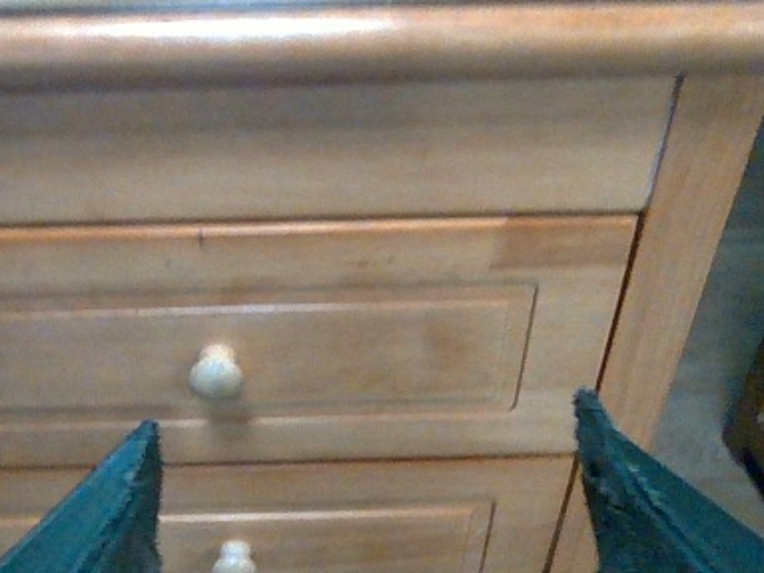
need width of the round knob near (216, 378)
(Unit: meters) 0.024 m
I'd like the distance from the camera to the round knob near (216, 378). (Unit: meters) 0.363 m
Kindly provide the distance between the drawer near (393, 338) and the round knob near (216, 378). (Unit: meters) 0.084 m
